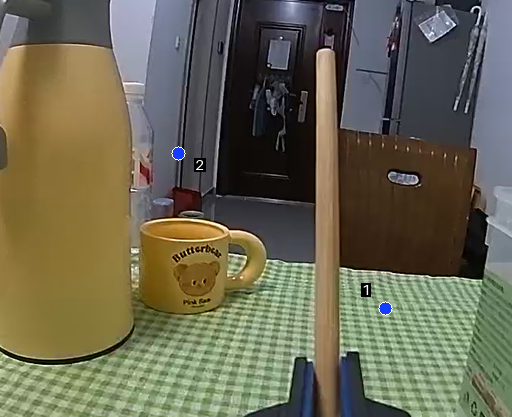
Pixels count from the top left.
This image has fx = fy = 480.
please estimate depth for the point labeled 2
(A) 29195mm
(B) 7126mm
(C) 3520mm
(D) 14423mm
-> (C) 3520mm
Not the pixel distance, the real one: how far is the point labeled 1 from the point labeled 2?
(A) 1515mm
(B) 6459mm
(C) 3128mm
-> (C) 3128mm
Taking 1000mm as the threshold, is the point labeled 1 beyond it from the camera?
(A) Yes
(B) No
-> (B) No
